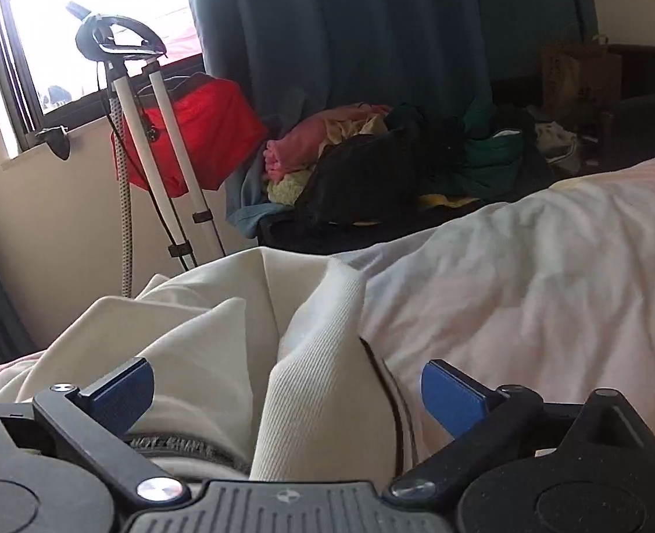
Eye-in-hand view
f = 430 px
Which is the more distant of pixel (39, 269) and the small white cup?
I can't see the small white cup here.
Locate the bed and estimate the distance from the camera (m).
(547, 272), 0.36 meters
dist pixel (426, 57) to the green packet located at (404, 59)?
This image doesn't seem to have a green packet in it.
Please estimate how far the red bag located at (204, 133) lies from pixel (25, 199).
0.83 meters.
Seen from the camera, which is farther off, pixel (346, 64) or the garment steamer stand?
Pixel (346, 64).
